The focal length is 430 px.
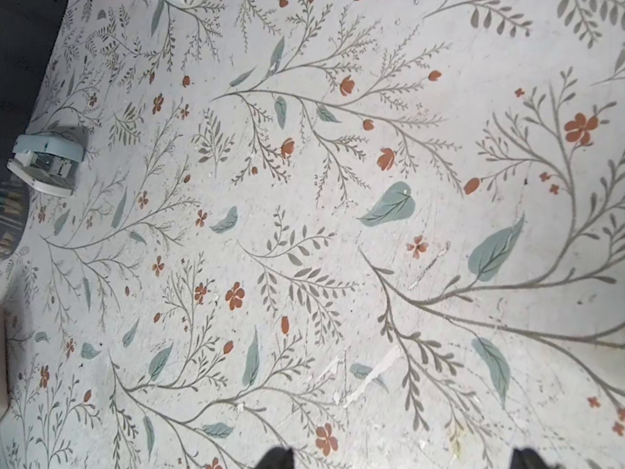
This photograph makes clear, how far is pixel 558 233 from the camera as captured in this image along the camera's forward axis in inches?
6.23

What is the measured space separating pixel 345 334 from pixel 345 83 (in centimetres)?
13.5

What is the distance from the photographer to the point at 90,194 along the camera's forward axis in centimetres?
45.3

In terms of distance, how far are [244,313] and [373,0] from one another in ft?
0.631

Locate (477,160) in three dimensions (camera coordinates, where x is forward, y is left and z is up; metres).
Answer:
(0.188, -0.077, 0.032)

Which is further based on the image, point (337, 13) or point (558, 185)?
point (337, 13)

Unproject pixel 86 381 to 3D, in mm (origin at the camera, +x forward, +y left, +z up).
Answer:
(393, 173, -109)

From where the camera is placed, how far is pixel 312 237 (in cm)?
25.1

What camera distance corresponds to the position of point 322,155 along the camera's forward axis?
25.8 centimetres

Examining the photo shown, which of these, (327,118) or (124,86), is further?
(124,86)

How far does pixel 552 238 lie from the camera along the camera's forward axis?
0.159 meters

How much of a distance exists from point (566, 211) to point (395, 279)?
0.279ft

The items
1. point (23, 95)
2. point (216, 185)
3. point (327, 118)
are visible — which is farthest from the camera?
point (23, 95)

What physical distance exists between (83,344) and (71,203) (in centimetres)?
13.9

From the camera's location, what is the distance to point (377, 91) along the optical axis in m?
0.237

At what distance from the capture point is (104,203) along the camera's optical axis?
16.94 inches

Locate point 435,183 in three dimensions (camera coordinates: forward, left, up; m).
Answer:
(0.202, -0.060, 0.023)

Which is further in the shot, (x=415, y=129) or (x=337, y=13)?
(x=337, y=13)

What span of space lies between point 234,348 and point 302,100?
5.87 inches

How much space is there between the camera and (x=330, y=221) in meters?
0.244

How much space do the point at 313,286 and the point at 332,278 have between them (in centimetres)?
1.4

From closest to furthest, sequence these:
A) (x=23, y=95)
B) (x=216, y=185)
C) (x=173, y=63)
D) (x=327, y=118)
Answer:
(x=327, y=118) → (x=216, y=185) → (x=173, y=63) → (x=23, y=95)

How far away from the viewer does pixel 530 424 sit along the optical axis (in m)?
0.155
